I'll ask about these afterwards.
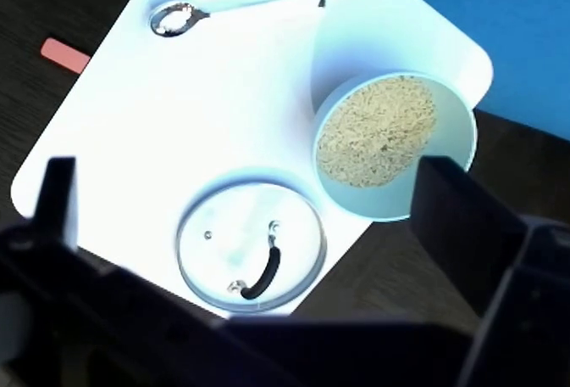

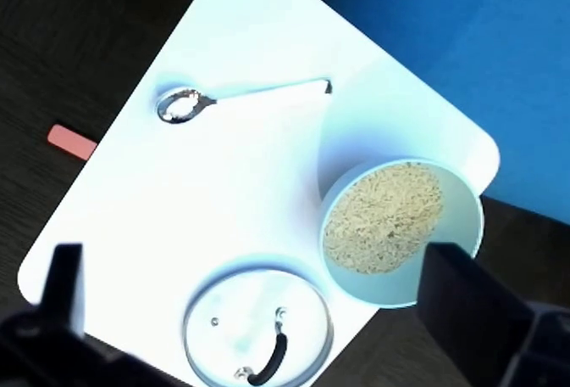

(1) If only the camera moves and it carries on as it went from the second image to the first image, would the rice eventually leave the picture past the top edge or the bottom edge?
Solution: the top edge
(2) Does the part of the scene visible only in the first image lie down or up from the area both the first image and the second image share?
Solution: down
